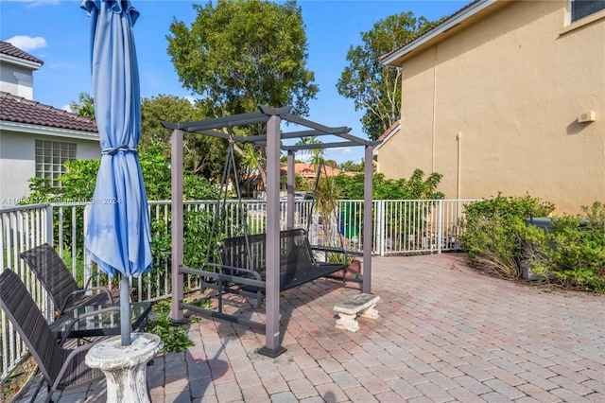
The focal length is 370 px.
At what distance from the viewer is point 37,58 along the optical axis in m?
13.7

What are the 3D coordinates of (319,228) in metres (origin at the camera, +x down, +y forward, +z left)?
(0.65, 8.80, -0.42)

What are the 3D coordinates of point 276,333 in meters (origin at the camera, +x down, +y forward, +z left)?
(1.27, 3.53, 0.25)

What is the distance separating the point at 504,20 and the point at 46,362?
39.0 ft

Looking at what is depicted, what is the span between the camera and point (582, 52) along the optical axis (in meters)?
8.03

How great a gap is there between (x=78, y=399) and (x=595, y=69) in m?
10.3

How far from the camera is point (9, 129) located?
32.3ft

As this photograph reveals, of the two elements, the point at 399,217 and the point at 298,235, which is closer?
the point at 298,235

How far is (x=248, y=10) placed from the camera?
749 inches

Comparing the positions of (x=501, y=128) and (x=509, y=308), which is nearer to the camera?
(x=509, y=308)

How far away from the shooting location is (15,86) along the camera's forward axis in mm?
13352

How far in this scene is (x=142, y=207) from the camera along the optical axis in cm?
214

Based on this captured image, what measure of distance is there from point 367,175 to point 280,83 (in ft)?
55.5

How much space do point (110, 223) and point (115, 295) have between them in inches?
86.6

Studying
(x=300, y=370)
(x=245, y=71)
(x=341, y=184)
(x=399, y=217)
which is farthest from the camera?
(x=245, y=71)

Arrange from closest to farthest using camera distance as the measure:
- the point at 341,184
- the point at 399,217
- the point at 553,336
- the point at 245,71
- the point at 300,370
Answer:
the point at 300,370 < the point at 553,336 < the point at 399,217 < the point at 341,184 < the point at 245,71

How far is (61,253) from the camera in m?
4.11

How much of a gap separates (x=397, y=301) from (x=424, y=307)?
1.37 feet

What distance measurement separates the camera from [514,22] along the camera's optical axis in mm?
9578

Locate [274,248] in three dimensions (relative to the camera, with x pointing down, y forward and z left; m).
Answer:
(0.45, 3.52, 0.27)

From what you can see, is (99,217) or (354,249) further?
(354,249)

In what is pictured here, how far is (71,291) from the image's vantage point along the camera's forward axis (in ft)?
12.1

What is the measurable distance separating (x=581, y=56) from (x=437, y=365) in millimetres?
8270
